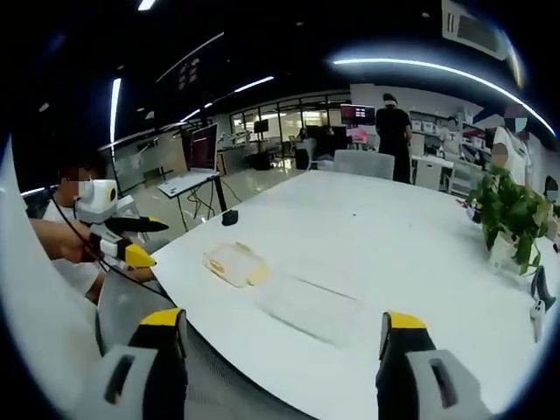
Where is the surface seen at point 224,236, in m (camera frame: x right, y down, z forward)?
(-0.188, 0.047, 0.592)

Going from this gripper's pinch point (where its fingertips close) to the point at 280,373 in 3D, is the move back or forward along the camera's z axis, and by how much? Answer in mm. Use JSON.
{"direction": "forward", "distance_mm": 83}

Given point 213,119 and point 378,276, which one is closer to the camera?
point 378,276

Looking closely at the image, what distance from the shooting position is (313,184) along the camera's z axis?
0.993 meters

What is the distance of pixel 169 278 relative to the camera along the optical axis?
16.47 inches

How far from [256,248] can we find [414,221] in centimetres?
55.7

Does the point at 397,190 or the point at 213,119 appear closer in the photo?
the point at 397,190

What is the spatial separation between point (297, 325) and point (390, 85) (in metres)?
5.414

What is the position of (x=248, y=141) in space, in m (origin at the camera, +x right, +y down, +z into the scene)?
(-0.979, -2.486, 5.197)

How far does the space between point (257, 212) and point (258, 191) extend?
2.584 meters

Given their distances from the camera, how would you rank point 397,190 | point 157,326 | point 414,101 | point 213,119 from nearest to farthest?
point 157,326
point 397,190
point 414,101
point 213,119

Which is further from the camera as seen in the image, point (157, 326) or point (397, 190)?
point (397, 190)

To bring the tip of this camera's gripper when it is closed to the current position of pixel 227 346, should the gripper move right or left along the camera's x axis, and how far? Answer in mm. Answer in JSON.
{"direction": "left", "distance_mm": 105}

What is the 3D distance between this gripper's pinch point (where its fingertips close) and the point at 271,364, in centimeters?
19.6

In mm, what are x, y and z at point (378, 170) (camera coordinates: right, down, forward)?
(631, -338, 1038)

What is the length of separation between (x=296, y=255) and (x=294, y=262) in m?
0.030

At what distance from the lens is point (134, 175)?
4308mm

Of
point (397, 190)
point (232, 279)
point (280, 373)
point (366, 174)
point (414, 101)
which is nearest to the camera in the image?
point (280, 373)

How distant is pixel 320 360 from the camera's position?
0.736ft

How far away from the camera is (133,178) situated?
4.307m

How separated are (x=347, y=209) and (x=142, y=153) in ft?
20.702

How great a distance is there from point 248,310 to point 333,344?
0.576 ft

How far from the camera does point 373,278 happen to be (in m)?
0.360

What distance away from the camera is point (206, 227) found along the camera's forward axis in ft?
2.180

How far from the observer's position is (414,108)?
9.813ft

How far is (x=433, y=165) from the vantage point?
6.059 feet

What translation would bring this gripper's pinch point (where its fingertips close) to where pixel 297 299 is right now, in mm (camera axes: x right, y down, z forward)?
(21, 99, 216)
